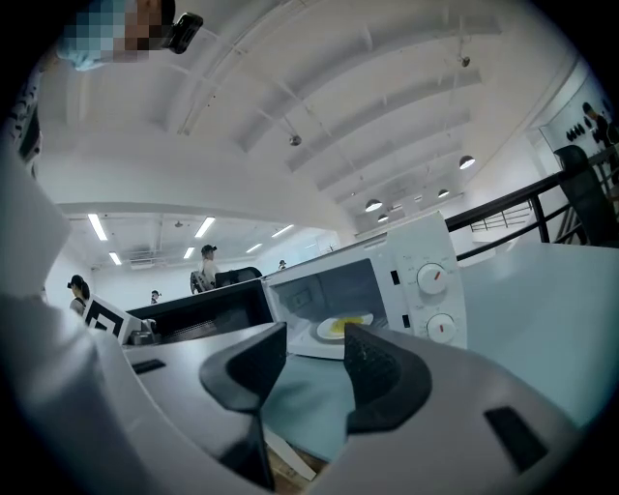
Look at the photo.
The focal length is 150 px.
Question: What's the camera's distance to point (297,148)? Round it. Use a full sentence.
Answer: The camera is separated from point (297,148) by 2.9m.

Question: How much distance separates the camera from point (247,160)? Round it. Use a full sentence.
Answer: From where the picture was taken, point (247,160) is about 2.5m away.

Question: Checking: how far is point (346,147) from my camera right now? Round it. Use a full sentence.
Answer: From the viewpoint of this photo, point (346,147) is 3.2m away.

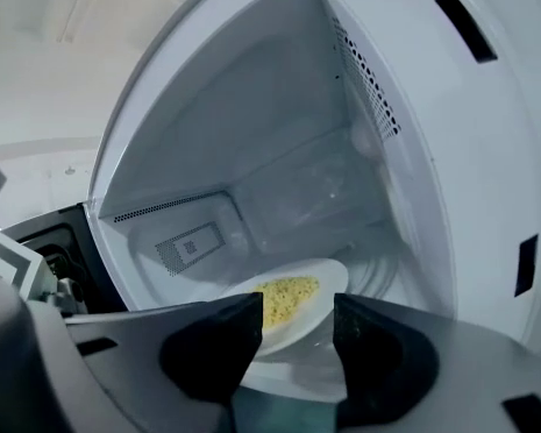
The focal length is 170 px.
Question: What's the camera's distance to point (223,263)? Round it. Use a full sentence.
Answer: The camera is separated from point (223,263) by 0.3m.

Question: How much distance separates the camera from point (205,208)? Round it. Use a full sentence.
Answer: From where the picture was taken, point (205,208) is about 0.3m away.

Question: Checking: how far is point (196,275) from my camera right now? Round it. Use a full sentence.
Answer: From the viewpoint of this photo, point (196,275) is 0.3m away.

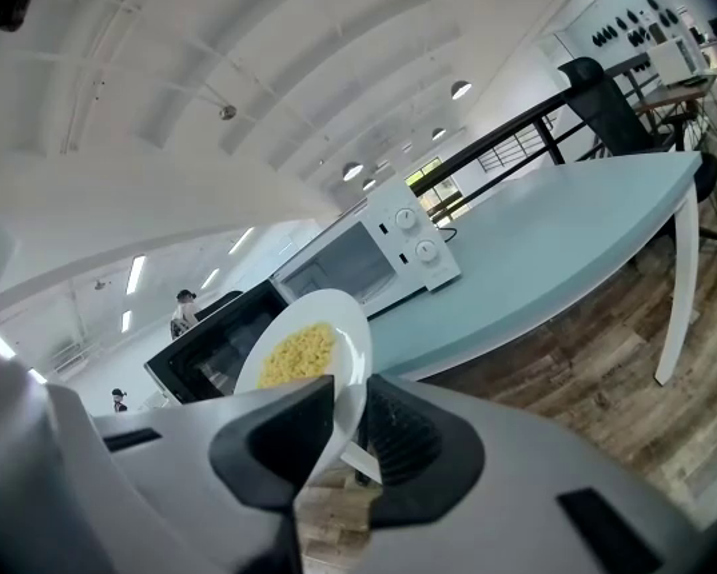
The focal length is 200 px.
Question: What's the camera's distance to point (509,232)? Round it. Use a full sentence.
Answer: The camera is separated from point (509,232) by 0.4m.

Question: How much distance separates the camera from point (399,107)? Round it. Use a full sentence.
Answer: From where the picture was taken, point (399,107) is about 3.8m away.

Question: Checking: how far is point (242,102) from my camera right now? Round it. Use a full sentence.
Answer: From the viewpoint of this photo, point (242,102) is 2.0m away.

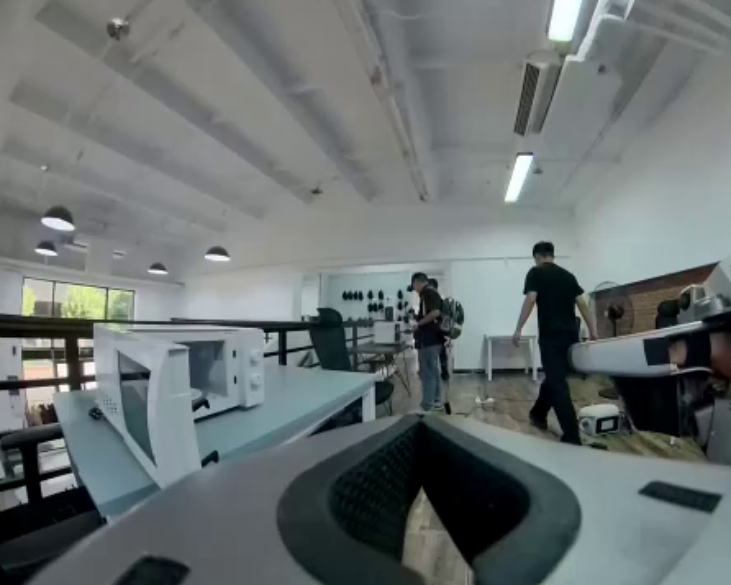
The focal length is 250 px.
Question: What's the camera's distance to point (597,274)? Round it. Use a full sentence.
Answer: The camera is separated from point (597,274) by 2.9m.

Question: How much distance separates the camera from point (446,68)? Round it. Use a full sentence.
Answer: From where the picture was taken, point (446,68) is about 2.0m away.

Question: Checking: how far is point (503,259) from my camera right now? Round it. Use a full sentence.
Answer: From the viewpoint of this photo, point (503,259) is 4.2m away.

